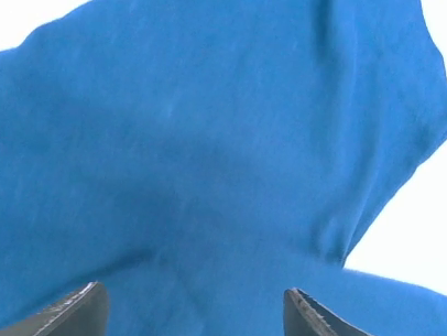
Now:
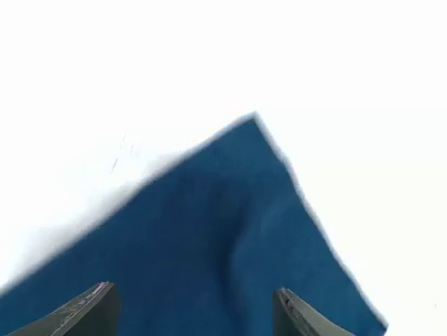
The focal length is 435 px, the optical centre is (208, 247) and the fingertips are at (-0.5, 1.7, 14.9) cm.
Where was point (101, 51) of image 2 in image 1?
out of view
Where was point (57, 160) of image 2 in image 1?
out of view
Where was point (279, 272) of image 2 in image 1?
[372, 29]
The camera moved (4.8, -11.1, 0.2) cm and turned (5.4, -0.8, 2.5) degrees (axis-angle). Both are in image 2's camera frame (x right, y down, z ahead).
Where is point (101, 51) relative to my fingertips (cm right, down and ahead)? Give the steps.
Match in image 1: out of view, so can't triangulate
Estimated depth ≈ 19.4 cm
Right of the camera = (x - centre x) × depth / focal length = (101 - 208) × 19.4 / 435 = -4.8 cm
Down from the camera = (y - centre y) × depth / focal length = (51 - 247) × 19.4 / 435 = -8.7 cm
From the fingertips = (right, down, depth) - fingertips = (-4.8, -8.7, 19.4) - (-0.5, 1.7, 14.9) = (-4.3, -10.4, 4.5) cm
Between the fingers? no
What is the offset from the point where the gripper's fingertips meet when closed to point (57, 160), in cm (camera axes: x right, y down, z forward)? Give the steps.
Match in image 1: out of view, so can't triangulate
Estimated depth ≈ 19.7 cm
Right of the camera = (x - centre x) × depth / focal length = (57 - 208) × 19.7 / 435 = -6.8 cm
Down from the camera = (y - centre y) × depth / focal length = (160 - 247) × 19.7 / 435 = -3.9 cm
From the fingertips = (right, down, depth) - fingertips = (-6.8, -3.9, 19.7) - (-0.5, 1.7, 14.9) = (-6.3, -5.6, 4.8) cm
Between the fingers? no
